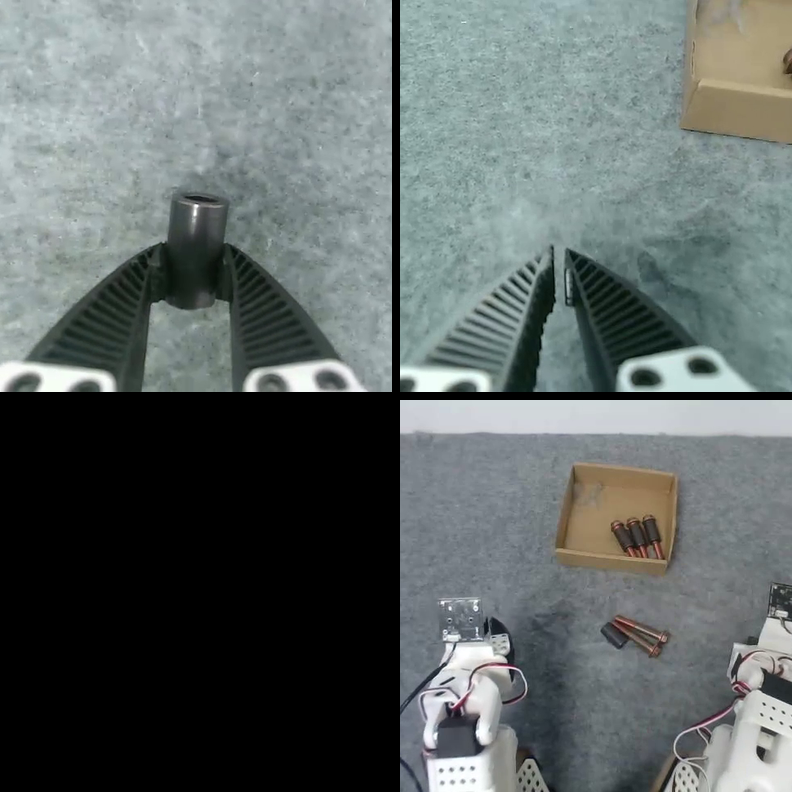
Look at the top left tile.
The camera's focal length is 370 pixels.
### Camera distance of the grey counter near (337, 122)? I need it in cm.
15.4

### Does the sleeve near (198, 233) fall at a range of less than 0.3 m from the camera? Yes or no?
yes

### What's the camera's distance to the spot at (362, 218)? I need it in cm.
15.1

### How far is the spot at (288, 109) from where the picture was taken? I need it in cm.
15.5

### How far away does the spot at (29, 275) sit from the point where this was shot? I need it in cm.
14.8

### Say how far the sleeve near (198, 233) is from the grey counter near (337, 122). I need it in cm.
8.2

